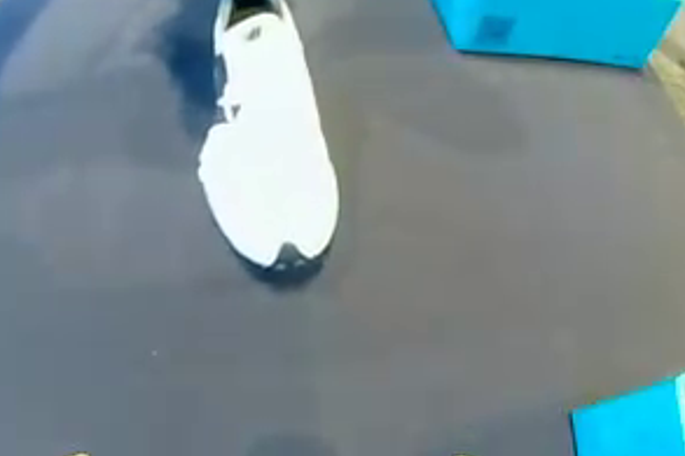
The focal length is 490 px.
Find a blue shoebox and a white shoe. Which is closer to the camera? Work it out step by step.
Blue shoebox: pixel (503, 5), depth ≈ 42.6 cm
White shoe: pixel (270, 181), depth ≈ 35.7 cm
Comparison: 35.7 < 42.6
Answer: white shoe
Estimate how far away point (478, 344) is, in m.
0.382
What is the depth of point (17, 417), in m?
0.373
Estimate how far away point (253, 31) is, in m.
0.375
